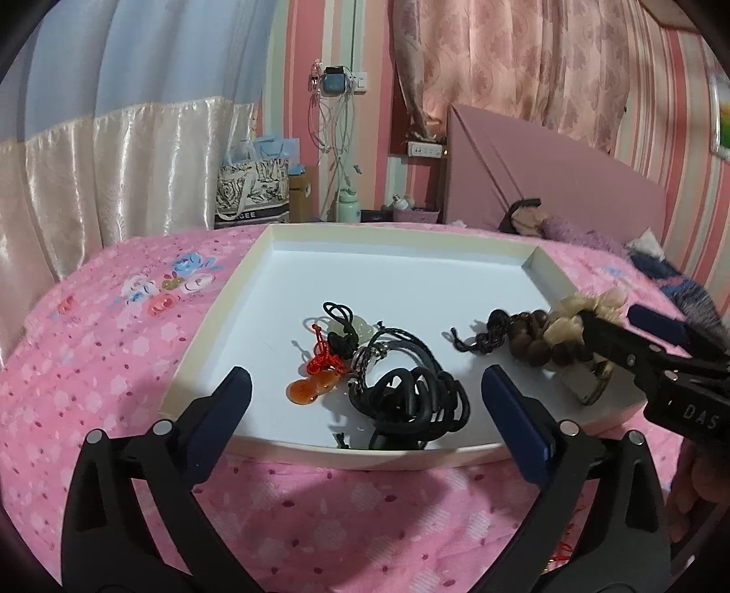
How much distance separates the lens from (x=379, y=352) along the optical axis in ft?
0.619

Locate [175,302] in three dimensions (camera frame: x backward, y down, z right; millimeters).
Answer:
(-221, 10, -176)

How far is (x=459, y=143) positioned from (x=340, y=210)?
567 mm

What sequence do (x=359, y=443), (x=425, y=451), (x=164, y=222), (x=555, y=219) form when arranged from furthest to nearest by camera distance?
(x=555, y=219)
(x=164, y=222)
(x=359, y=443)
(x=425, y=451)

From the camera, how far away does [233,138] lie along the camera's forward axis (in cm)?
95.1

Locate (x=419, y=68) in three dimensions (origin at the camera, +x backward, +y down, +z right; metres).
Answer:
(-0.823, -0.860, 0.215)

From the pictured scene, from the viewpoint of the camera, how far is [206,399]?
78 millimetres

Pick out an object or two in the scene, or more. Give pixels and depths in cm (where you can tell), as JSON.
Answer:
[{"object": "orange pendant", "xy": [308, 390], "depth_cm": 16.4}, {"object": "shallow white tray", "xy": [215, 315], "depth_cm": 18.1}, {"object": "pale green stone", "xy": [361, 326], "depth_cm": 20.0}, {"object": "red knotted cord", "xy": [324, 363]}]

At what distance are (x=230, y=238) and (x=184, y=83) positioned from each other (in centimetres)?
44.1

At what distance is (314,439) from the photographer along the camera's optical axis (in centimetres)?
14.2

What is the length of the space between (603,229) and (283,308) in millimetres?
1728

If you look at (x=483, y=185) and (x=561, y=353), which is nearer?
(x=561, y=353)

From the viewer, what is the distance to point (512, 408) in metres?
0.079

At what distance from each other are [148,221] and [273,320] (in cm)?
48.4

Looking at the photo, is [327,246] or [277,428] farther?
[327,246]

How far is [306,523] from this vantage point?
10.1 cm

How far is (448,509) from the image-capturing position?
0.108 metres

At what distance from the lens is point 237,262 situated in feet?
0.947
